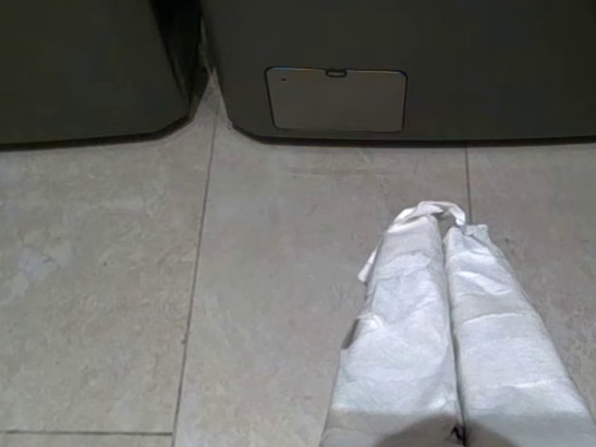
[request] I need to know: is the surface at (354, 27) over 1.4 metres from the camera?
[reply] no
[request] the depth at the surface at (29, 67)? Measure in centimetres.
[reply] About 81.6 centimetres from the camera.
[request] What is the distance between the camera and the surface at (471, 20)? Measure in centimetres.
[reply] 72.4 centimetres or so.
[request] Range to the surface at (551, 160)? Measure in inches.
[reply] The surface at (551, 160) sits about 35.1 inches away.
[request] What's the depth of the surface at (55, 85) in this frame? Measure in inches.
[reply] Its depth is about 33.2 inches.
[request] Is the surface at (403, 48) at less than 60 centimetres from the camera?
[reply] no
